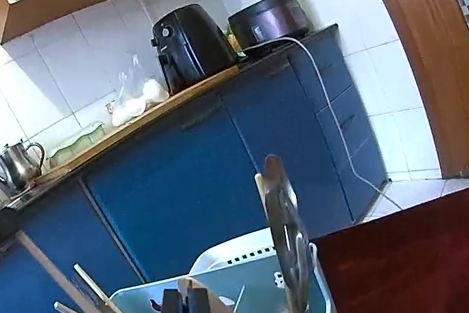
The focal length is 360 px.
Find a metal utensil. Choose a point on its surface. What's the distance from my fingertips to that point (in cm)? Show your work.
Where the fingertips would meet: at (184, 307), depth ≈ 12.9 cm
Metal utensil: at (284, 223), depth ≈ 23.2 cm
Forward = object depth - fingertip depth = 23.2 - 12.9 = 10.3 cm
Right of the fingertips ≈ 6.7 cm
Down from the fingertips ≈ -2.6 cm
Total distance = √(forward² + right² + down²) = √(10.3² + 6.7² + (-2.6)²) = 12.6 cm
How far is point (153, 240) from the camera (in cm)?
88.2
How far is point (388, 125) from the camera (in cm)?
140.3
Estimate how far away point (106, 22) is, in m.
1.34
